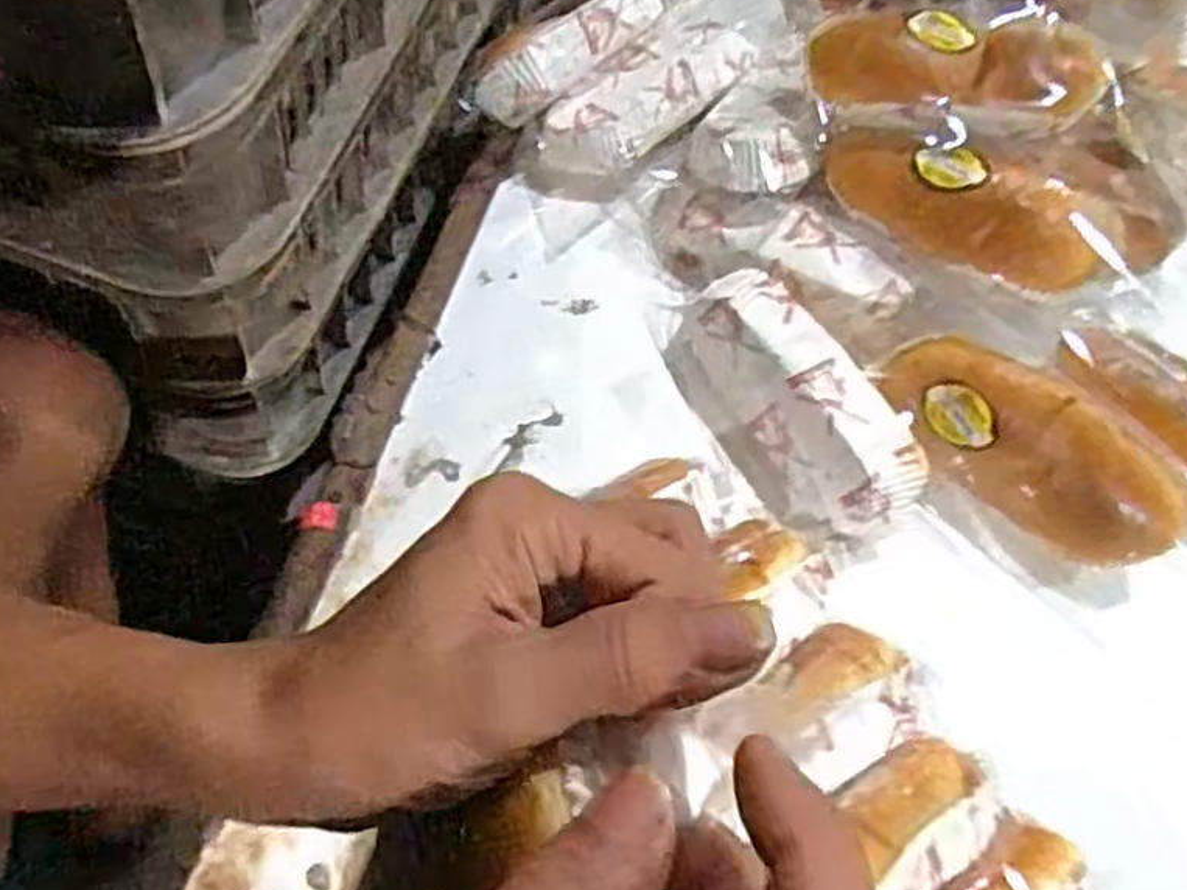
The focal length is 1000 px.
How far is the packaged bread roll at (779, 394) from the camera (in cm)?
51.6
